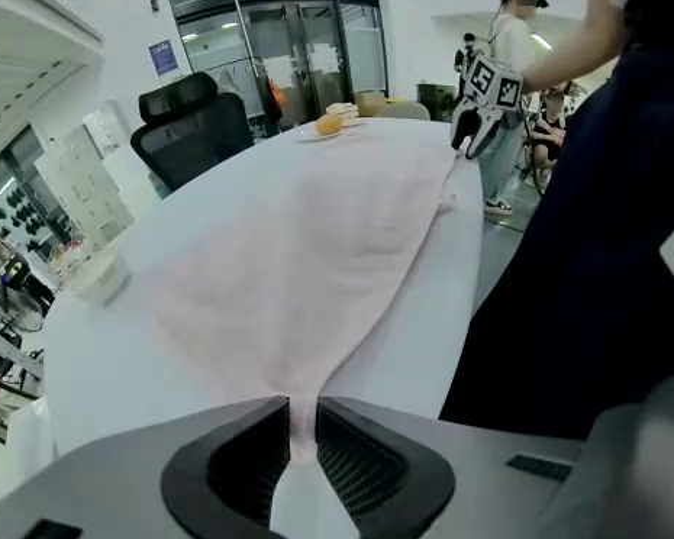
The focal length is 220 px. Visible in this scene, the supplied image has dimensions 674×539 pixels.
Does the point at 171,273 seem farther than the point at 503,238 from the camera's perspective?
No

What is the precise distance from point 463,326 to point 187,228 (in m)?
0.415

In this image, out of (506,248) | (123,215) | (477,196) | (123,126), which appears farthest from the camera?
(123,215)

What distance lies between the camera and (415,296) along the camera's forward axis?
19.3 cm

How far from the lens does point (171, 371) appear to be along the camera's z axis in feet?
0.488

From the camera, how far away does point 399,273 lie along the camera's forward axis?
8.37 inches

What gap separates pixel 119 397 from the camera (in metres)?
0.125

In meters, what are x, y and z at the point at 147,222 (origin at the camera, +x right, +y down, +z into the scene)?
(-0.429, -0.119, 0.388)

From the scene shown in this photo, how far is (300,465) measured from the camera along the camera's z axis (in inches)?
4.17

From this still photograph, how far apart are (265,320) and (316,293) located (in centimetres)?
5.2

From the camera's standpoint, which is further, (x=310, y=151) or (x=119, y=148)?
(x=119, y=148)

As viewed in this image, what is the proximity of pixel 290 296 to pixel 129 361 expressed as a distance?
188 millimetres

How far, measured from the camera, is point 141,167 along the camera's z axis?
220.4 centimetres

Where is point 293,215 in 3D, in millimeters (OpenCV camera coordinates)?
(-59, -76, 296)

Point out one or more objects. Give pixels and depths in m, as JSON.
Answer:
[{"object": "black office chair", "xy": [187, 118], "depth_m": 0.723}, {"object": "towel", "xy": [305, 235], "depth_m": 0.259}]

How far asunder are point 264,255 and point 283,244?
0.087ft

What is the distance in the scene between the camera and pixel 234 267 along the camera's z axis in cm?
23.4

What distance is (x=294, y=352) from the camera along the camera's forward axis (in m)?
0.158
